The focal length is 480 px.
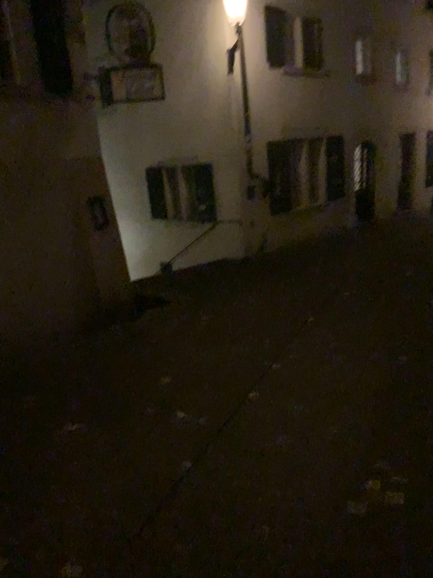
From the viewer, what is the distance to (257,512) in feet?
7.89

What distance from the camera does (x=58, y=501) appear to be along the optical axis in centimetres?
257

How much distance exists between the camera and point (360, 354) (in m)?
4.71

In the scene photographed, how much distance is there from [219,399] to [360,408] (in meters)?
1.11

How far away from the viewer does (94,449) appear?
123 inches

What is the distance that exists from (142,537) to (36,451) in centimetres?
116

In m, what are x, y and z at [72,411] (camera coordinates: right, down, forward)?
(-1.11, 0.99, 3.71)

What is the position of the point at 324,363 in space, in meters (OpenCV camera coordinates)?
(1.04, 0.77, 4.58)

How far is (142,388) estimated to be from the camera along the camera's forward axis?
4.14m

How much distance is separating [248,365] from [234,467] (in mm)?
1855

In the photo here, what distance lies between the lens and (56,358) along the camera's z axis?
4875 mm

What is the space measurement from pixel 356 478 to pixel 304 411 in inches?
37.7

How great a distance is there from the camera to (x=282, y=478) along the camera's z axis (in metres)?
2.69

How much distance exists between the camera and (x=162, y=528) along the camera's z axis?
7.70ft

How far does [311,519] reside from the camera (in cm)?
232

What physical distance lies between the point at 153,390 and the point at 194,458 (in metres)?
1.18

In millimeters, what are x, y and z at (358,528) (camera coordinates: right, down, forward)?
(666, 1141, 2236)
